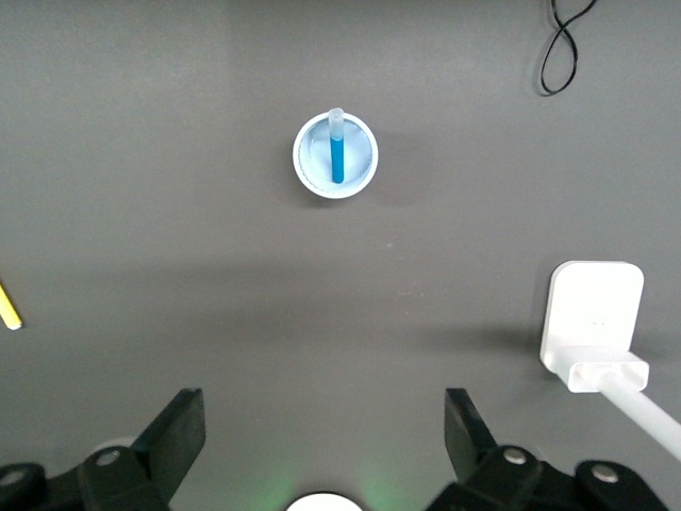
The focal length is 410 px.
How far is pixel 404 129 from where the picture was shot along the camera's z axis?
0.523m

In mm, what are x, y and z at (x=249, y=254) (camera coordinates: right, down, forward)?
(-130, -3, 572)

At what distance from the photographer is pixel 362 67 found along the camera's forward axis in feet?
1.654

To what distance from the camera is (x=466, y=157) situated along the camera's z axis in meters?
0.530

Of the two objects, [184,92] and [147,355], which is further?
[147,355]

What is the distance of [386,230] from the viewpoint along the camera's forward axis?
1.832 ft

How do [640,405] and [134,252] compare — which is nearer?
[640,405]

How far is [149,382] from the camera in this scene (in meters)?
0.632

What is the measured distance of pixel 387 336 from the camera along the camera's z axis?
23.68 inches

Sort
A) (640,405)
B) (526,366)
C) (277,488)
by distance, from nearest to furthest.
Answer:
(640,405) < (526,366) < (277,488)

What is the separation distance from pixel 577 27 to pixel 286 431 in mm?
683

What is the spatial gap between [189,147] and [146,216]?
0.378 feet

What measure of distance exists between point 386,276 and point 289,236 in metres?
0.145

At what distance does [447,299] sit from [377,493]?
35.8 centimetres

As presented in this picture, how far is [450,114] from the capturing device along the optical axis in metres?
0.517

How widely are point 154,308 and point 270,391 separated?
21.2 centimetres

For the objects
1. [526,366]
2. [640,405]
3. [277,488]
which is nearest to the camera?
[640,405]

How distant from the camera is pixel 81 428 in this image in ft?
2.162

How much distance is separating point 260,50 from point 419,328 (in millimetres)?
426

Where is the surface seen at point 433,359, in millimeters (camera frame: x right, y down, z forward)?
(134, 151, 610)

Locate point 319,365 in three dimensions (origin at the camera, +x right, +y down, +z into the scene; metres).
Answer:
(-0.035, 0.163, 0.617)

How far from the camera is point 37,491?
0.317 feet

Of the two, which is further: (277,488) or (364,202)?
(277,488)
